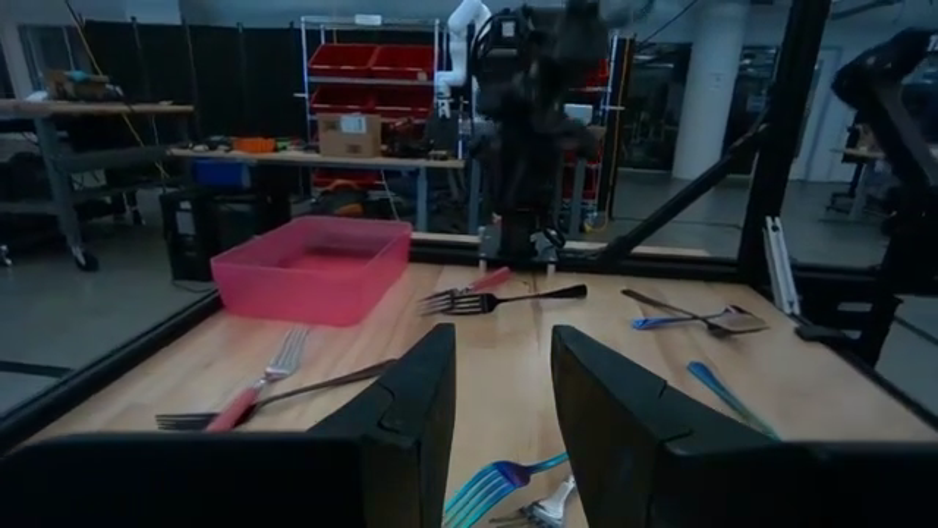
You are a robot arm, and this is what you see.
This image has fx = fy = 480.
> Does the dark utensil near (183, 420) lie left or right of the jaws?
Left.
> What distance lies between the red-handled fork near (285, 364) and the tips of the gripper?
About 41.3 cm.
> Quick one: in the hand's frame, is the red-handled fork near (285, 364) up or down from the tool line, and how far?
Down 19.2 cm.
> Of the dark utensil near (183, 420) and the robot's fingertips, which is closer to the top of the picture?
The robot's fingertips.
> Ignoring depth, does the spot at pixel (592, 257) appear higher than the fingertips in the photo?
Yes.
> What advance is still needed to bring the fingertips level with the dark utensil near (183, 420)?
About 21.0 cm.
